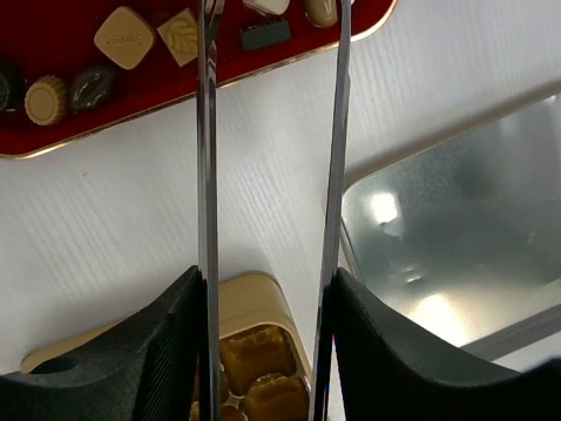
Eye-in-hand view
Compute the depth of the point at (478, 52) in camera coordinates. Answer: It's roughly 27.7 cm from the lens.
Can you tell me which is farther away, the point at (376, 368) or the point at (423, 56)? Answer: The more distant is the point at (423, 56).
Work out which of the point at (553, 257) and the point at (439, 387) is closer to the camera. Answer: The point at (439, 387) is nearer the lens.
